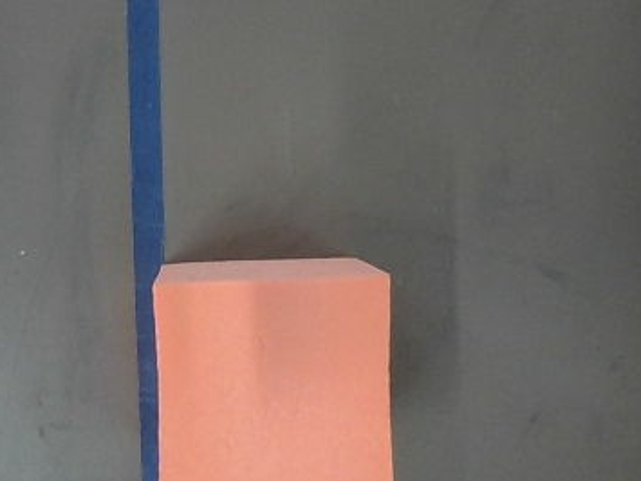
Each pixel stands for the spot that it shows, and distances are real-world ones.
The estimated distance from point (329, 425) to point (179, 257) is 3.2 inches.
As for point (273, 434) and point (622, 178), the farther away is point (622, 178).
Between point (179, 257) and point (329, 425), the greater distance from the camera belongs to point (179, 257).
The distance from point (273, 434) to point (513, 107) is 5.2 inches.
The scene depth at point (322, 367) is 8.3 inches.
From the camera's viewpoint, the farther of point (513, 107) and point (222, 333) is point (513, 107).
